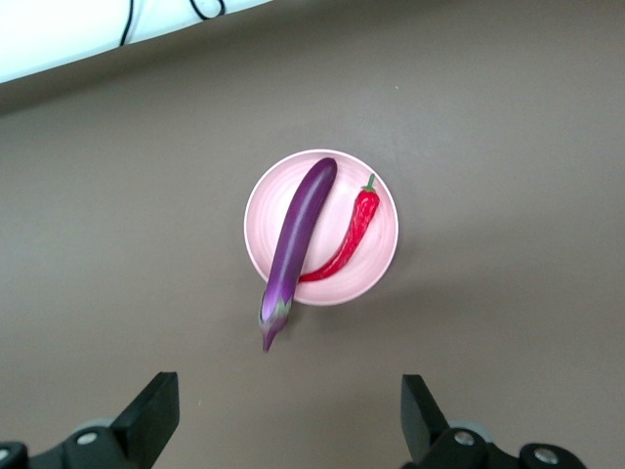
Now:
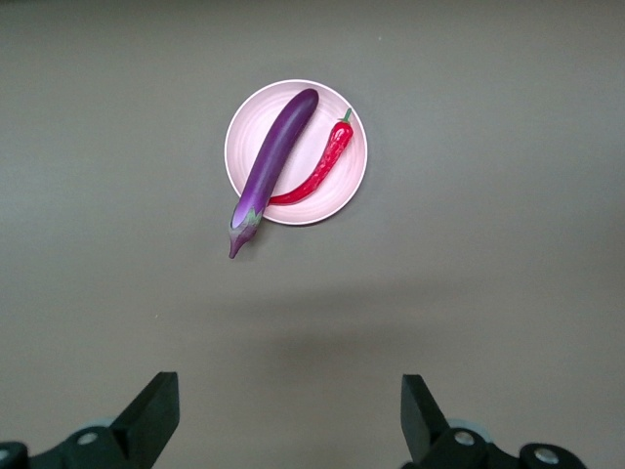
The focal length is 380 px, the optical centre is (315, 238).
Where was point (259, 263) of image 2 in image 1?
[296, 343]
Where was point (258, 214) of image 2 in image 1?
[287, 303]
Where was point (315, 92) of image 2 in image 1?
[333, 160]
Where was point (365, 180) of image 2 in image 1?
[400, 245]
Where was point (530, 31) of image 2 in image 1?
[576, 52]
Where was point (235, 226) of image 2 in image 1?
[265, 318]
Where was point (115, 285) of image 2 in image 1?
hidden
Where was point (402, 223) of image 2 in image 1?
[447, 287]
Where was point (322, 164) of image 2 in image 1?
[349, 238]
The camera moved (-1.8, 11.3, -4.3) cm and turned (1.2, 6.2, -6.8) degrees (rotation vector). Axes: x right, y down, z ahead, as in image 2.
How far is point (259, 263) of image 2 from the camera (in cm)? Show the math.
Match in image 1: (296, 343)
Lens distortion: small
With the camera's turn undone = (296, 343) rotated by (-1.2, -6.2, 6.8) degrees = (241, 348)
Disparity in y = 348 - 263 = 85 px
Pixels from centre = 348 - 238 = 110 px
Depth = (focal length · move down - pixels from centre · move ahead) / disparity = (380 · 11.3 - 110 · (-4.3)) / 85 = (4294 - (-473)) / 85 = 4767 / 85 = 56.1 cm
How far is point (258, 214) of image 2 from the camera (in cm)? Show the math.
Match in image 1: (287, 303)
Lens distortion: small
With the camera's turn undone = (287, 303) rotated by (-1.2, -6.2, 6.8) degrees = (237, 306)
Disparity in y = 306 - 214 = 92 px
Pixels from centre = 306 - 238 = 68 px
Depth = (focal length · move down - pixels from centre · move ahead) / disparity = (380 · 11.3 - 68 · (-4.3)) / 92 = (4294 - (-292.4)) / 92 = 4586.4 / 92 = 49.9 cm
